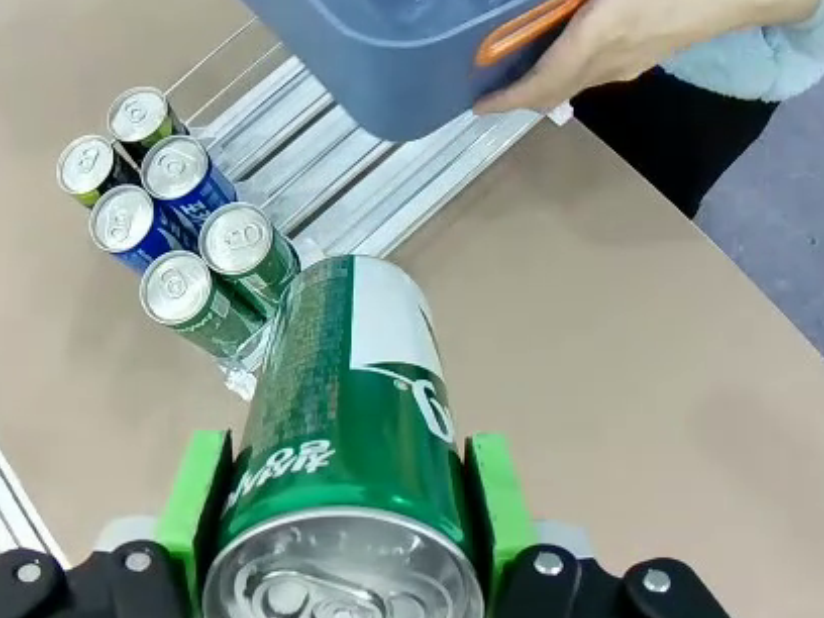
width (the green can @ 180,291):
1.8 inches.
